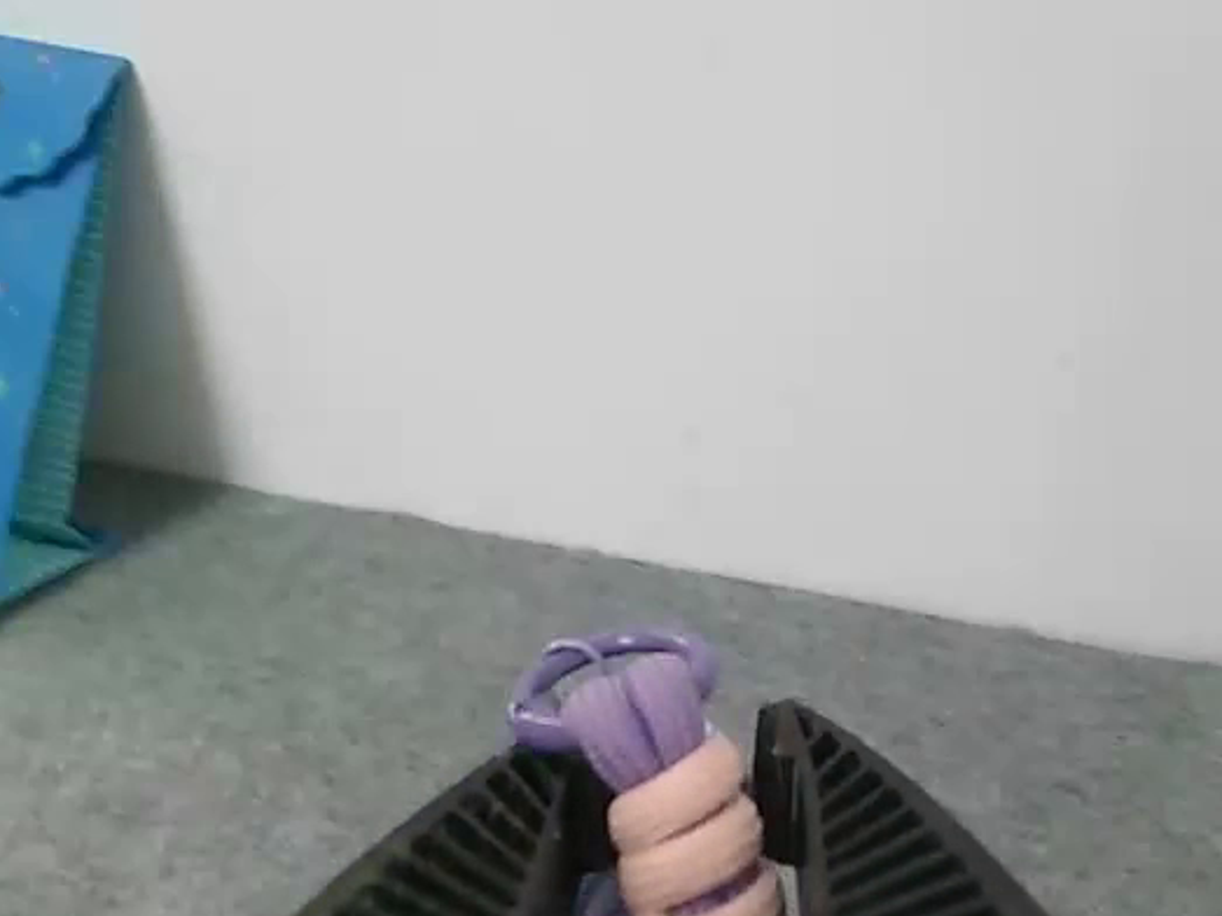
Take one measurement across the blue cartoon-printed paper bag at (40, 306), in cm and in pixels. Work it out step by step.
Actual span: about 23.1 cm
Endpoints: (40, 45), (40, 583)
Span in pixels = 583 - 45 = 538 px
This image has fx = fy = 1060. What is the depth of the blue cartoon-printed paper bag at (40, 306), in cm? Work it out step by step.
Depth = focal length * actual span / span in pixels = 1060 * 23.1 / 538 = 45.5 cm
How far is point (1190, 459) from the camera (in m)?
0.439
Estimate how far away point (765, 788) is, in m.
0.117
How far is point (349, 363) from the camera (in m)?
0.521
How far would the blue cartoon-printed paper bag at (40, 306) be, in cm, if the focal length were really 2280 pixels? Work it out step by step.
Depth = focal length * actual span / span in pixels = 2280 * 23.1 / 538 = 97.9 cm
